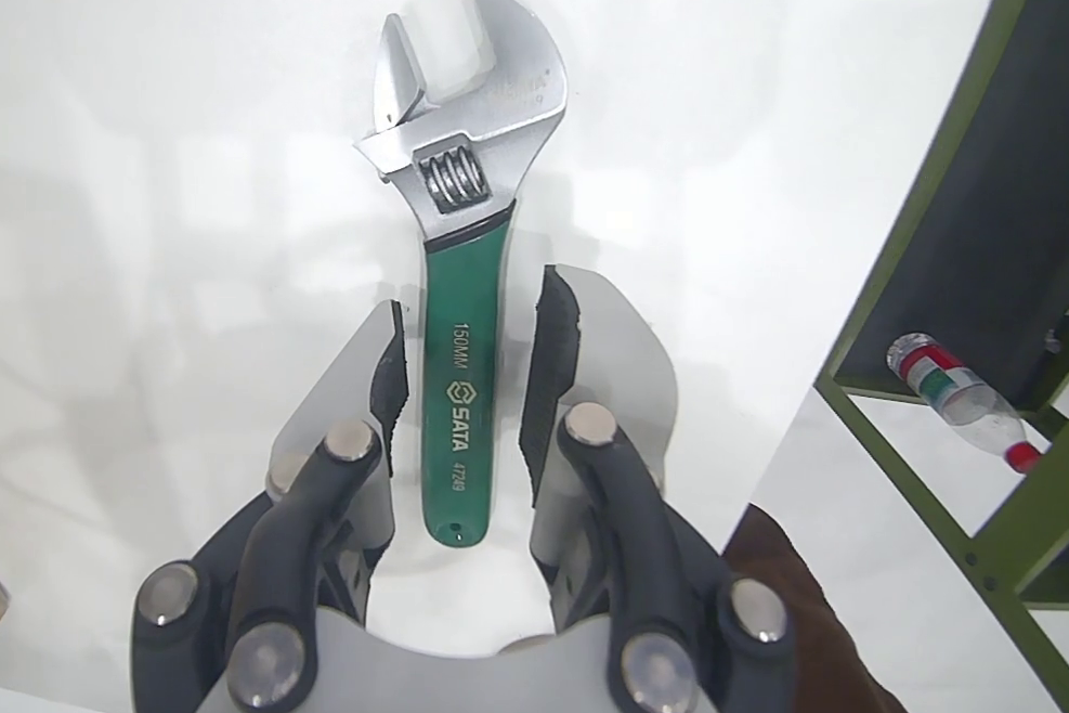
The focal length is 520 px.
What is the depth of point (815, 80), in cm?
9.6
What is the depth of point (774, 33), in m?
0.09
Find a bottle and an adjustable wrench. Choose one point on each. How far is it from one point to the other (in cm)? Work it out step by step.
Bottle: pixel (955, 401), depth ≈ 57.9 cm
Adjustable wrench: pixel (465, 215), depth ≈ 10.8 cm
Offset in the image plane ≈ 60.0 cm
Depth offset = 57.9 - 10.8 = 47.1 cm
Total distance = sqrt(offset in the image plane^2 + depth offset^2) = sqrt(60.0^2 + 47.1^2) = 76.3 cm
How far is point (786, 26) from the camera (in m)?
0.09
